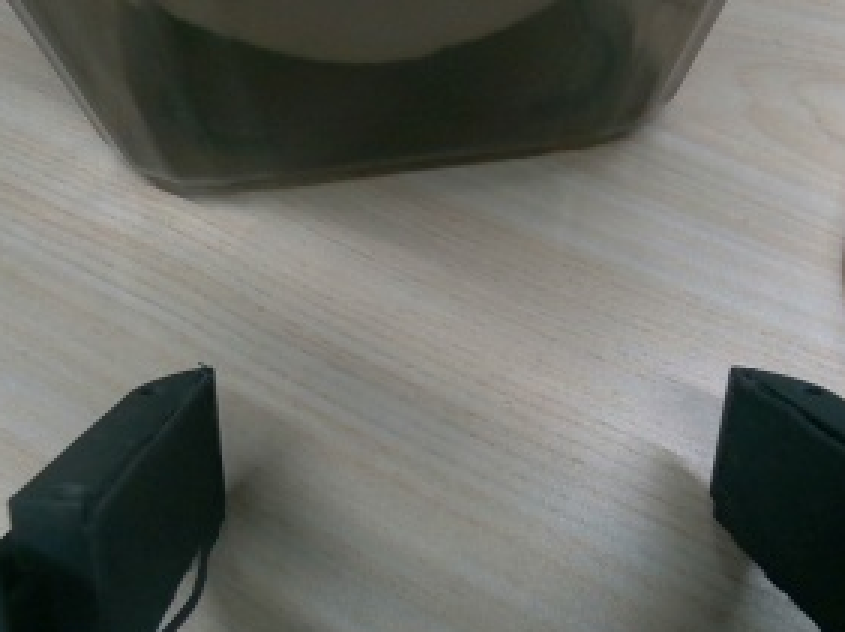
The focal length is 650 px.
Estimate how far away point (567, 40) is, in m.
0.11
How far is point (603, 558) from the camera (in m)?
0.10
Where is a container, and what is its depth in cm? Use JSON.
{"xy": [241, 91], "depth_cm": 11.1}
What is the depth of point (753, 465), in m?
0.08
